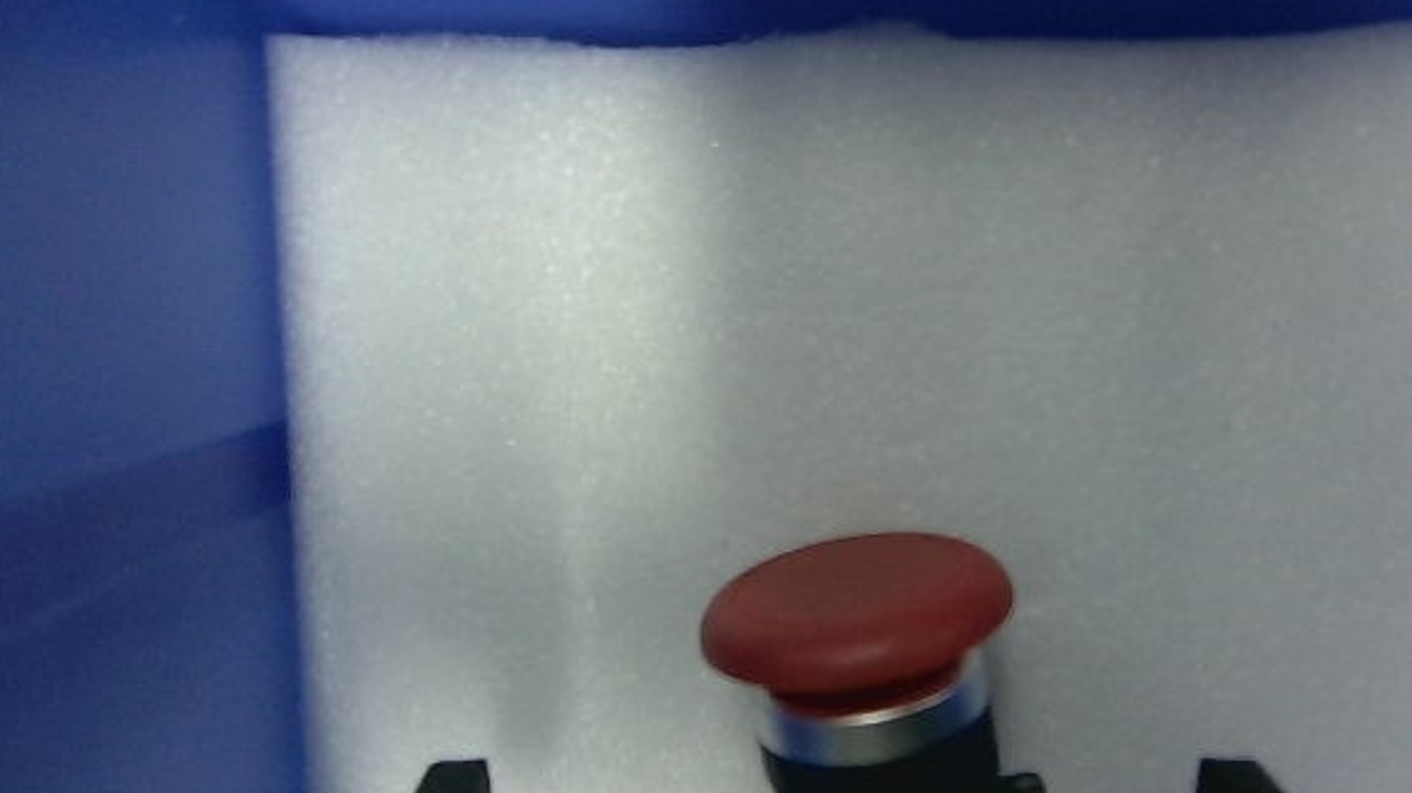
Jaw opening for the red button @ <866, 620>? ~37 mm
